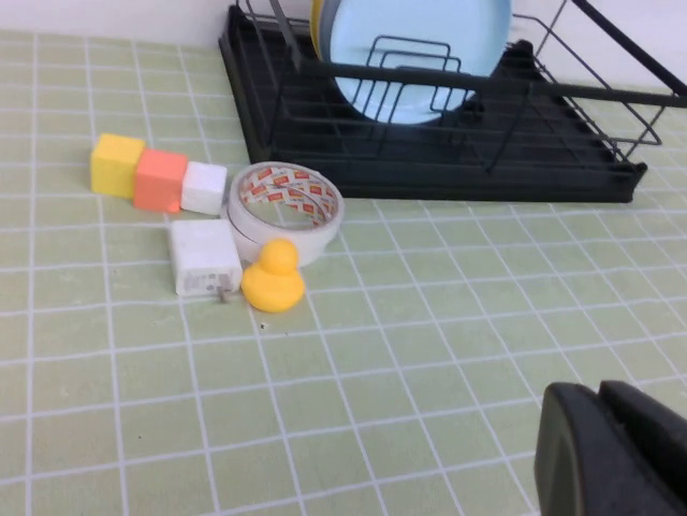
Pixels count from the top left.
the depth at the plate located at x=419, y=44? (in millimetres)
661mm
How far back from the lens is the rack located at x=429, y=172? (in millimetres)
626mm
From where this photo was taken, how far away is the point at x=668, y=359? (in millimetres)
560mm
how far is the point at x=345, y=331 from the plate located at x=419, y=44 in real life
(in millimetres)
333mm
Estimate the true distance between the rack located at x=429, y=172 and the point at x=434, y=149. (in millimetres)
49mm
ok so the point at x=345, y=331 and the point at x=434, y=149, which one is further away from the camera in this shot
the point at x=434, y=149
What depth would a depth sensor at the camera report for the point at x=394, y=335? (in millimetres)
496mm
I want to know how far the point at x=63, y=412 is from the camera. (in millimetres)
386mm
